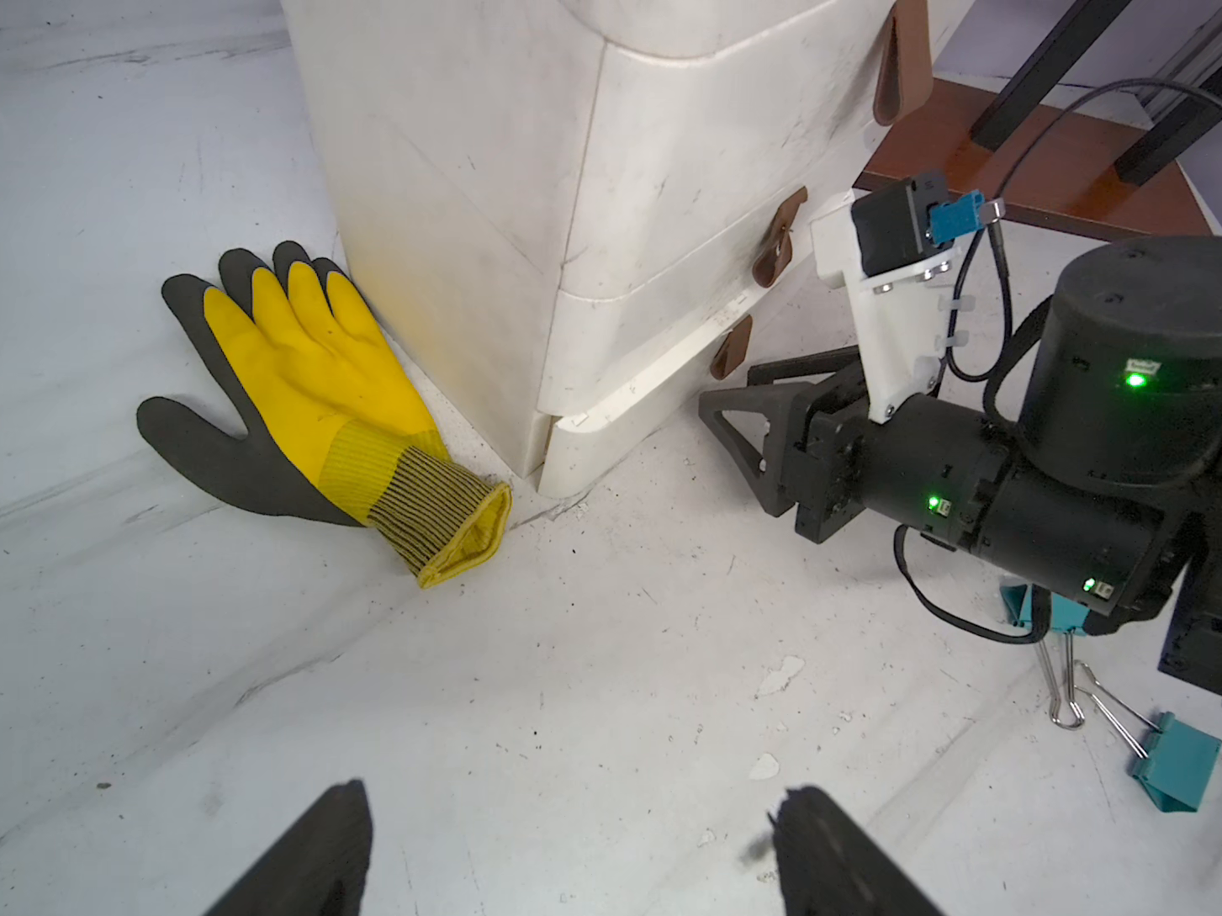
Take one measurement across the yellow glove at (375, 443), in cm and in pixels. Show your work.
True span ≈ 23.4 cm
Edges: (228, 252), (471, 567)
Apparent span = sqrt((471 - 228)^2 + (567 - 252)^2) = 398 px
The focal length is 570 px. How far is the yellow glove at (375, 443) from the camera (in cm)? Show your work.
Distance from the camera = focal length * true span / apparent span = 570 * 23.4 / 398 = 33.5 cm
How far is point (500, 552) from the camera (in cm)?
32.1
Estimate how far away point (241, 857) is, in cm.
24.9
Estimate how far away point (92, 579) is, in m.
0.28
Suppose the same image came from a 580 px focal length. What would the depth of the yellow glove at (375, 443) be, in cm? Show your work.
Distance from the camera = focal length * true span / apparent span = 580 * 23.4 / 398 = 34.1 cm
